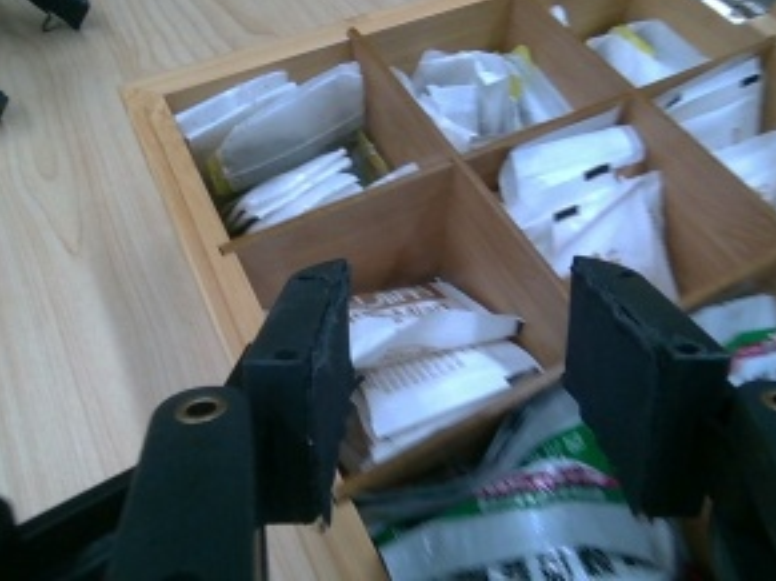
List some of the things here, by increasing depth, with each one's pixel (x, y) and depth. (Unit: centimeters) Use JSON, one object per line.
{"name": "green and white packet", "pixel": [545, 502], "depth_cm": 12.7}
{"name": "white paper packet", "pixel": [398, 398], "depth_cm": 15.4}
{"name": "white paper packet", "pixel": [393, 326], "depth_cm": 16.2}
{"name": "white paper packet", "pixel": [532, 171], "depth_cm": 17.9}
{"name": "white paper packet", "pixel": [628, 225], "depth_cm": 18.3}
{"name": "white paper packet", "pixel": [329, 107], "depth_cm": 20.1}
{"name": "white paper packet", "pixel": [460, 105], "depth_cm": 20.4}
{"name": "white paper packet", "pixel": [540, 99], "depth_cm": 21.9}
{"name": "white paper packet", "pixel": [644, 51], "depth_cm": 24.5}

